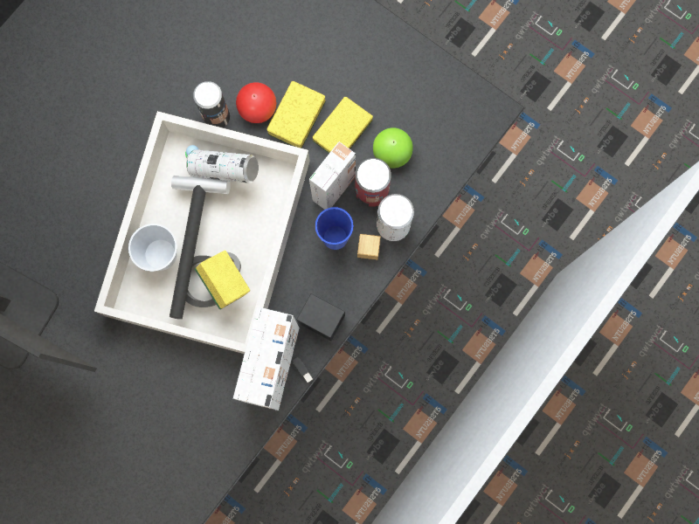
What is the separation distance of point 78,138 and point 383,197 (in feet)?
2.037

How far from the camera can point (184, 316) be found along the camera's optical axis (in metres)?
1.885

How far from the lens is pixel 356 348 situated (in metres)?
2.825

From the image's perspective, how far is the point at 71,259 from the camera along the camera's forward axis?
1.909 meters

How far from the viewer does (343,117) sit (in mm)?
1931

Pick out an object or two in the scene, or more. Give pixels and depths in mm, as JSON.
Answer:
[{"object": "sponge", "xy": [296, 114], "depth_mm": 1925}]

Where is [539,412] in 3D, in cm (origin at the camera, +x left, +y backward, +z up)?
(-54.1, -279.1, -42.9)

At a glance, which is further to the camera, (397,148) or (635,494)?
(635,494)

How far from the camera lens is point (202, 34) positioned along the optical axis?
1.989 meters

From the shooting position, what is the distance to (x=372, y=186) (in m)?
1.806

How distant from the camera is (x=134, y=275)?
190.0 cm

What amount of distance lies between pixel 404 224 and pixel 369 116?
0.265 meters

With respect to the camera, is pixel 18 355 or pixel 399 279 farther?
pixel 399 279

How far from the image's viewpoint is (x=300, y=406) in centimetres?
279.7

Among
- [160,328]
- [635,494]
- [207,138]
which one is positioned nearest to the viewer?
[160,328]

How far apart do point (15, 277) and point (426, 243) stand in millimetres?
1318

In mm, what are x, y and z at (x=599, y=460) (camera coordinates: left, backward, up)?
(-706, -2767, -561)

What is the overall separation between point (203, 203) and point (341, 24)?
469 millimetres
